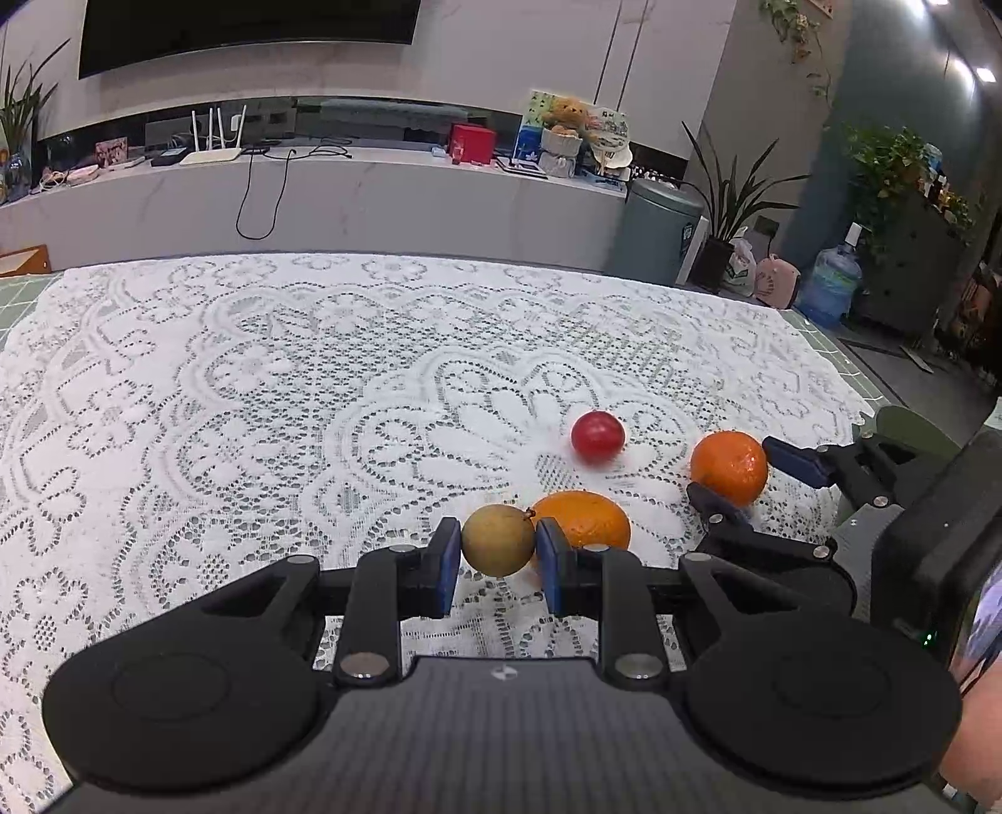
(1) In 'the small yellow-green fruit at pixel <498, 539> is ___ the camera than the red fruit at pixel <599, 436>', which phrase, closer to or farther from, would make the sentence wrong?
Solution: Farther from
(2) If a depth map placed the red fruit at pixel <599, 436> at the distance where the small yellow-green fruit at pixel <498, 539> really is, would the mapped distance for the red fruit at pixel <599, 436> be too high or too low?
Solution: Too low
